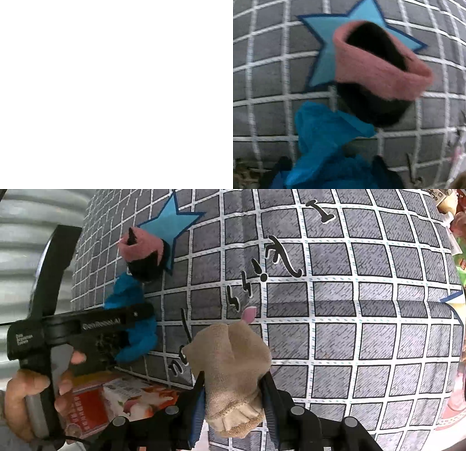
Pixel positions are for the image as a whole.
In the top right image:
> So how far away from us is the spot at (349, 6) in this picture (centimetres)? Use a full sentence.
In this image, the depth of the spot at (349, 6) is roughly 11.5 centimetres.
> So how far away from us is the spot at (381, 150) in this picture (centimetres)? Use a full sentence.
In this image, the depth of the spot at (381, 150) is roughly 11.4 centimetres.
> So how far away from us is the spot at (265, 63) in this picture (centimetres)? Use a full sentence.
In this image, the depth of the spot at (265, 63) is roughly 10.7 centimetres.
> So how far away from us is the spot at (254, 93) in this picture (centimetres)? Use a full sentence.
In this image, the depth of the spot at (254, 93) is roughly 10.6 centimetres.
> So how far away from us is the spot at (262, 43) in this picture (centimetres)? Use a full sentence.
In this image, the depth of the spot at (262, 43) is roughly 10.8 centimetres.
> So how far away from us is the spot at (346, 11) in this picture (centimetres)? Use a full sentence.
In this image, the depth of the spot at (346, 11) is roughly 11.5 centimetres.
